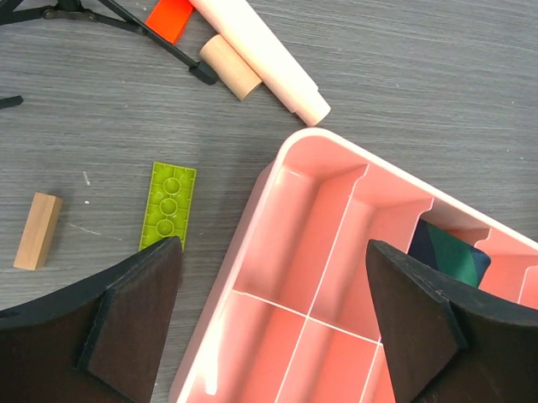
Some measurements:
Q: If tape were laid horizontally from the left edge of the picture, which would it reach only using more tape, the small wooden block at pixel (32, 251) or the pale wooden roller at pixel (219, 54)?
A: the pale wooden roller
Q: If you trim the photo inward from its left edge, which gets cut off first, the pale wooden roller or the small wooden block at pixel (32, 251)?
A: the small wooden block
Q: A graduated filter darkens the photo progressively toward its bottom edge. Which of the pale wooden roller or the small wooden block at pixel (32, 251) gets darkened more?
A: the small wooden block
